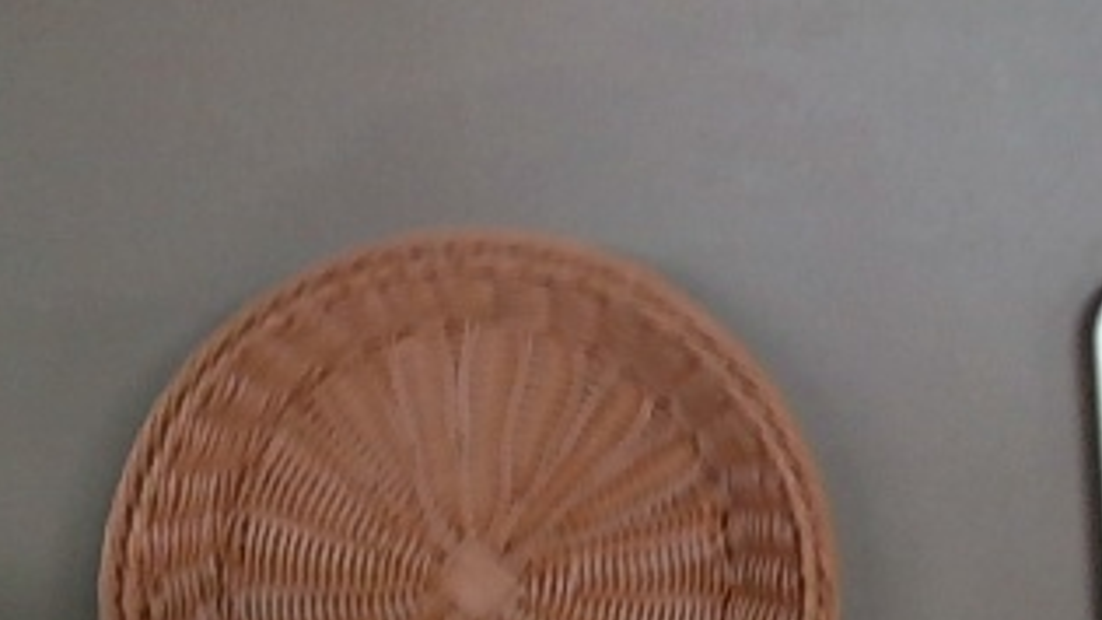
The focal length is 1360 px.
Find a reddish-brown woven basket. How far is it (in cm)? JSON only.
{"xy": [474, 544], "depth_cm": 58.4}
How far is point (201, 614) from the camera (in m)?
0.568
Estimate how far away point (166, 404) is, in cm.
53.7
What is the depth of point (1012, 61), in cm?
60.8
